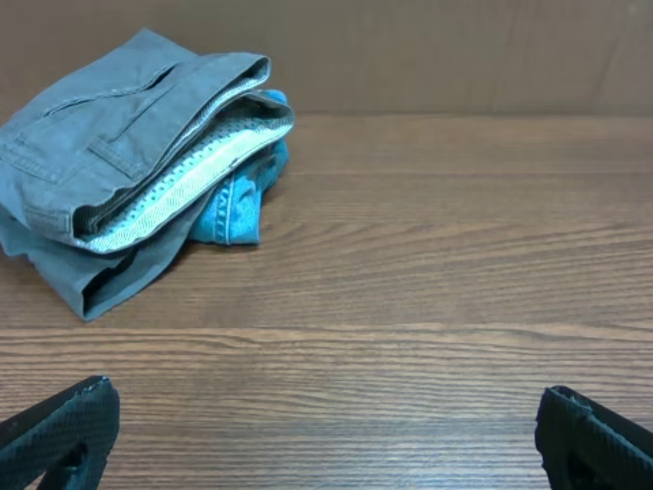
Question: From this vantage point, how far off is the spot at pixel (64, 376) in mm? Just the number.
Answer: 281

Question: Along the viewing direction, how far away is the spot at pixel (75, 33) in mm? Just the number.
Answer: 537

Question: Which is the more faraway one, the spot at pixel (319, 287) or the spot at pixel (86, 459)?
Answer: spot at pixel (319, 287)

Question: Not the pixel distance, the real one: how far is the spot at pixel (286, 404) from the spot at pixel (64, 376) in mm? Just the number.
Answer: 144

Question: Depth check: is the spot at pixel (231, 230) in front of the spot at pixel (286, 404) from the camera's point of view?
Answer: no

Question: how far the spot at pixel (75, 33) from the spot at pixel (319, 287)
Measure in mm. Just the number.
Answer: 460

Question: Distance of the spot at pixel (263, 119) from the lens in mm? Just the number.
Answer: 387

